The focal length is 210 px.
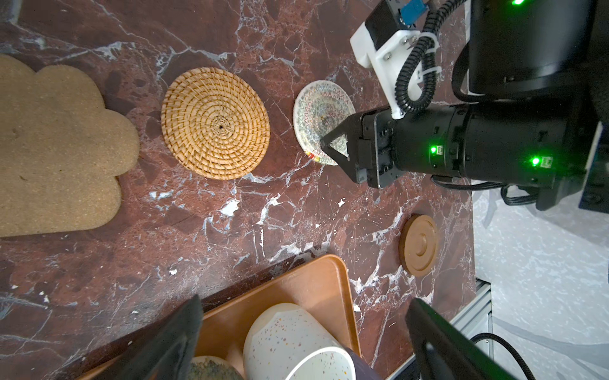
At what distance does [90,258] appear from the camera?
17.9cm

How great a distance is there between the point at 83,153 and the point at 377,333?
17.25 inches

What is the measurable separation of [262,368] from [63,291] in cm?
17.3

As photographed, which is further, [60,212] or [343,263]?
[343,263]

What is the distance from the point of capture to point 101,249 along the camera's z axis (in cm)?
18.3

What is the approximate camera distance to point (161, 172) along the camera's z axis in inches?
7.99

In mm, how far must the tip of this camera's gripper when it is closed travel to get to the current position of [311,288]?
208

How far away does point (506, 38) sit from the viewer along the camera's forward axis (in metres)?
0.116

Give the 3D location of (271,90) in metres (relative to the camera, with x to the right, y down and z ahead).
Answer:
(-0.038, -0.110, 0.255)

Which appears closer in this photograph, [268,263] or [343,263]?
[268,263]

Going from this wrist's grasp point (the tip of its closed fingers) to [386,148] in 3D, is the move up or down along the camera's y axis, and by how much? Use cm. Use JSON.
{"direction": "up", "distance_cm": 8.6}

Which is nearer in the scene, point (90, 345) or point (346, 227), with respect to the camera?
point (90, 345)

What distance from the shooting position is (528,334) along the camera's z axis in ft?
1.743

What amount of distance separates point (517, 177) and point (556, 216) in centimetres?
51.5

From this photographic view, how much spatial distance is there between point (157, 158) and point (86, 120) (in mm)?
53

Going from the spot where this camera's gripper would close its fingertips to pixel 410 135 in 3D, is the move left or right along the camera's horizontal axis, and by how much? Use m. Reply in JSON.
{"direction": "right", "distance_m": 0.094}

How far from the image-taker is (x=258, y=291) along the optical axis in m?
0.238

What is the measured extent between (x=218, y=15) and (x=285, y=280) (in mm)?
289

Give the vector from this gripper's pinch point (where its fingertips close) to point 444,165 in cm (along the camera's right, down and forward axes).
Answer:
(11.5, -6.9, 7.9)

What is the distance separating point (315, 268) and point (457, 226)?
0.389 meters

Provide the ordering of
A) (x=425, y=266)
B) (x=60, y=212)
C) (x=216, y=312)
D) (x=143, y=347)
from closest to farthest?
(x=143, y=347) → (x=60, y=212) → (x=216, y=312) → (x=425, y=266)

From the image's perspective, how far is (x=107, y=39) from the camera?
7.10 inches

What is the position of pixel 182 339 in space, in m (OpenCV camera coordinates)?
(-0.046, 0.054, 0.082)

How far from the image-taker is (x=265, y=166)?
0.833 feet

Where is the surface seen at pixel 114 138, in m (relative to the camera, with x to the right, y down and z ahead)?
(-0.159, -0.040, 0.179)

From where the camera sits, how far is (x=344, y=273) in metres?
0.305

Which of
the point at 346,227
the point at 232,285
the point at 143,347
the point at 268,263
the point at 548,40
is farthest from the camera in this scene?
the point at 346,227
